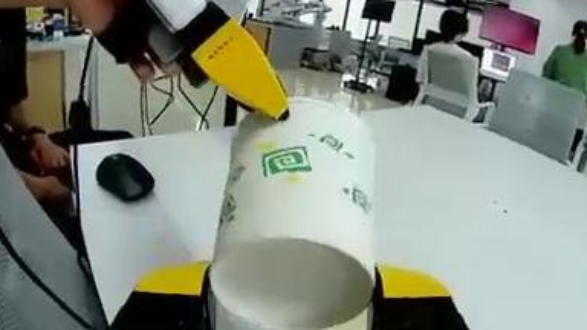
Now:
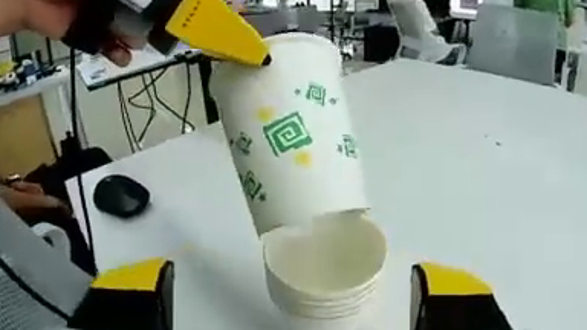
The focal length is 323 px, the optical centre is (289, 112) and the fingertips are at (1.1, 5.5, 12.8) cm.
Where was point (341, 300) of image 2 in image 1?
out of view
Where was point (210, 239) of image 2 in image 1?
[205, 241]
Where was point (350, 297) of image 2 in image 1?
out of view
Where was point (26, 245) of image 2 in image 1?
[18, 203]
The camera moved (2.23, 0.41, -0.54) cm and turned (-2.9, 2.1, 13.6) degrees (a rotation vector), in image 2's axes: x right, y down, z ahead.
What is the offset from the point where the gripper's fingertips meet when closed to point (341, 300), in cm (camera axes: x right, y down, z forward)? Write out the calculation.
Match in image 1: out of view, so can't triangulate
Depth ≈ 14.7 cm
Right of the camera ≈ 2.7 cm
Down from the camera ≈ 9.9 cm
Offset = (right, down, depth) - fingertips = (2.7, 9.9, 14.7) - (1.1, 5.5, 12.8) = (1.6, 4.4, 1.9) cm
Would the fingertips close on that exact spot? no
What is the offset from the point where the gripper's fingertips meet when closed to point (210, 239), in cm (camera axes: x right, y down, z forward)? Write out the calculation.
Match in image 1: (205, 241)
Lens distortion: too large to triangulate
Depth ≈ 34.4 cm
Right of the camera ≈ -9.2 cm
Down from the camera ≈ 14.7 cm
Offset = (right, down, depth) - fingertips = (-9.2, 14.7, 34.4) - (1.1, 5.5, 12.8) = (-10.3, 9.2, 21.6) cm
Would the fingertips close on that exact spot? no
